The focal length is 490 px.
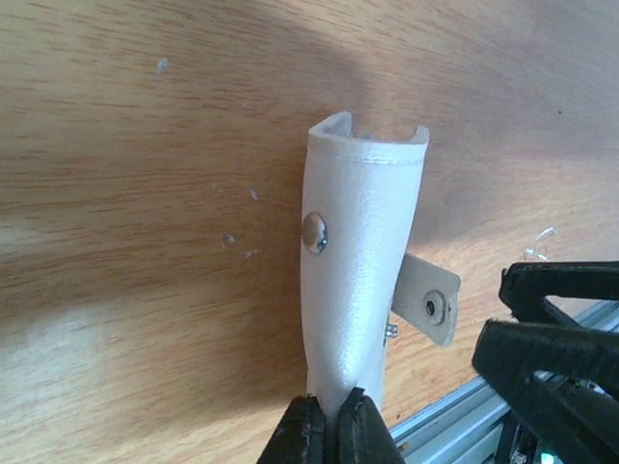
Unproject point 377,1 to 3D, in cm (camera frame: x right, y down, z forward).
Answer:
(2.1, -6.9, 14.9)

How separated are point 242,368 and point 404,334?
88 millimetres

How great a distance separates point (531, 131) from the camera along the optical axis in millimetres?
250

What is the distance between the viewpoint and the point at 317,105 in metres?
0.142

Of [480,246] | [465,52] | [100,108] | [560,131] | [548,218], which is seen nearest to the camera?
[100,108]

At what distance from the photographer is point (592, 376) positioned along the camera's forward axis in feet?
0.357

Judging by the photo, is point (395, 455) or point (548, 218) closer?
point (395, 455)

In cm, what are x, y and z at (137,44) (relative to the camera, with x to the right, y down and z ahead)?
(-3.5, -3.9, 10.3)

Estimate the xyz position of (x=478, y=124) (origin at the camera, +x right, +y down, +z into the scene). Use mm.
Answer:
(73, -46, 210)

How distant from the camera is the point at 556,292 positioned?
0.160m

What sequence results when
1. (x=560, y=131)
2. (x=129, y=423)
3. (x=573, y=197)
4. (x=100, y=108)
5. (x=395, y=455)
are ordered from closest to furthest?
(x=395, y=455) < (x=100, y=108) < (x=129, y=423) < (x=560, y=131) < (x=573, y=197)

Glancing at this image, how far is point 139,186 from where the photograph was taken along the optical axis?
11.1 centimetres

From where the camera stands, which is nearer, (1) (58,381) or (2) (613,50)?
(1) (58,381)

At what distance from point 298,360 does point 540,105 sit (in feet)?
0.603

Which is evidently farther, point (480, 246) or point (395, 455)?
point (480, 246)

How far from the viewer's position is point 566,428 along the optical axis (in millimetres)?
116

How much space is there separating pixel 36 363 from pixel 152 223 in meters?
0.038

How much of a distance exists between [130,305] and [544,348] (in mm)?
99

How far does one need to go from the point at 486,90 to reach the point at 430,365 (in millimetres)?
130

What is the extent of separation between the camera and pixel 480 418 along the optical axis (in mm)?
305

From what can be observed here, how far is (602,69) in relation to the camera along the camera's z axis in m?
0.299

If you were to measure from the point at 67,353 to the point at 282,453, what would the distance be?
6.3 cm

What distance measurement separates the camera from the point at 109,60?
0.101 meters
